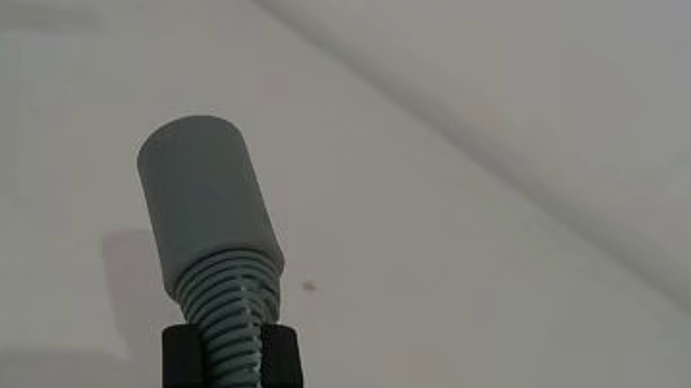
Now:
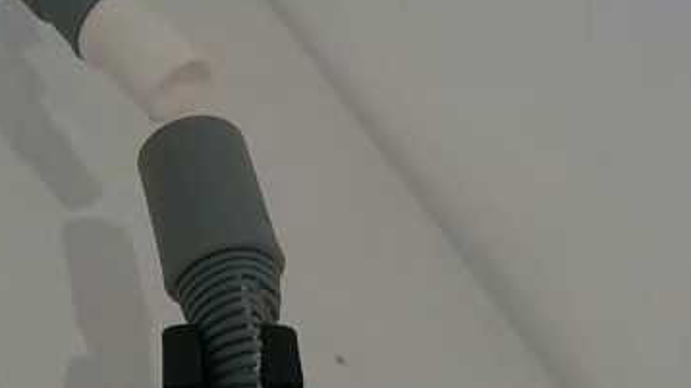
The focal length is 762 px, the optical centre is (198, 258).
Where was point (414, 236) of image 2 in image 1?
[355, 125]
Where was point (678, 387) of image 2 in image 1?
[674, 178]
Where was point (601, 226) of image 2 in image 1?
[544, 44]
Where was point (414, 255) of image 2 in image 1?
[359, 146]
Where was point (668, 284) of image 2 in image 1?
[630, 79]
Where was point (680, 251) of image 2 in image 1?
[630, 42]
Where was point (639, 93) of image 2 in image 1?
out of view
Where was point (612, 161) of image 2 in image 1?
out of view
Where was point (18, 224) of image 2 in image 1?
out of view
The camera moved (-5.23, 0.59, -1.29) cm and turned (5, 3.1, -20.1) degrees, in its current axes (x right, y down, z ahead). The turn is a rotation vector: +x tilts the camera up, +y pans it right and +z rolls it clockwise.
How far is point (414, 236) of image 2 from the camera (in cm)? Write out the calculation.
Match in image 1: (355, 125)
Lens distortion: small
Without the rotation = (355, 125) rotated by (-5, -3.1, 20.1) degrees = (336, 246)
Disparity in x = 336 − 414 = -78 px
Pixels from centre = 336 − 198 = 138 px
Depth = (focal length × move right − pixels from centre × move ahead) ÷ disparity = (762 × (-5.23) − 138 × (-1.29)) ÷ (-78) = (-3985.26 − (-178.02)) ÷ (-78) = -3807.24 ÷ (-78) = 48.8 cm
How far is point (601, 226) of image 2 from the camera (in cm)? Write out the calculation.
Match in image 1: (544, 44)
Lens distortion: small
Without the rotation = (544, 44) rotated by (-5, -3.1, 20.1) degrees = (531, 236)
Disparity in x = 531 − 601 = -70 px
Pixels from centre = 531 − 198 = 333 px
Depth = (focal length × move right − pixels from centre × move ahead) ÷ disparity = (762 × (-5.23) − 333 × (-1.29)) ÷ (-70) = (-3985.26 − (-429.57)) ÷ (-70) = -3555.69 ÷ (-70) = 50.8 cm
